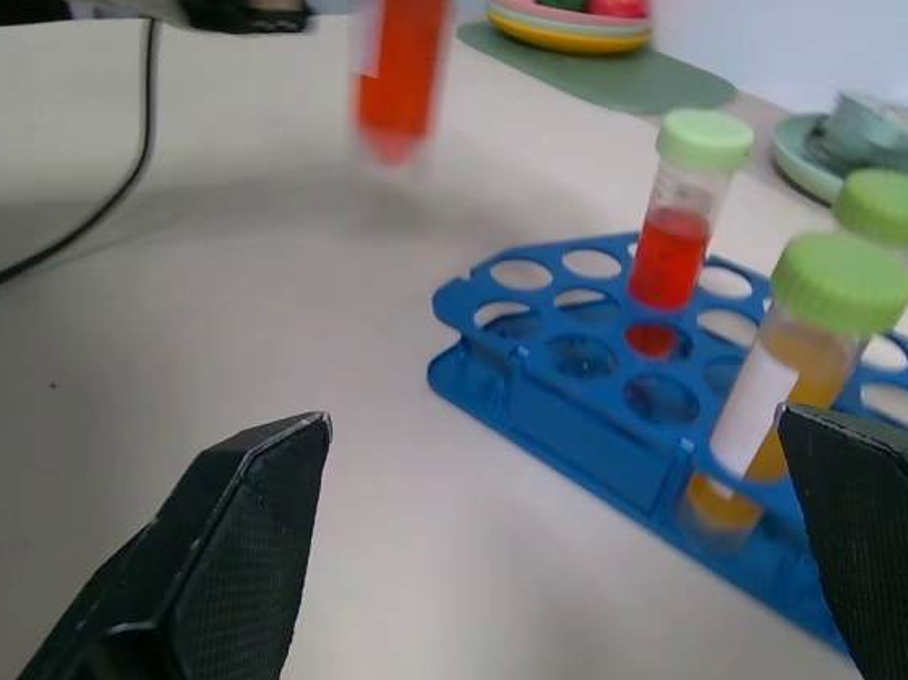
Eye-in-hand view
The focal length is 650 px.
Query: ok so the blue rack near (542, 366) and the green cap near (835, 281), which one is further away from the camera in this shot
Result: The blue rack.
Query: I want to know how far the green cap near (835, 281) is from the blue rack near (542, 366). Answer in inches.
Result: About 4.3 in.
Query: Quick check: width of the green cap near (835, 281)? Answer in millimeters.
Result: About 34 mm.
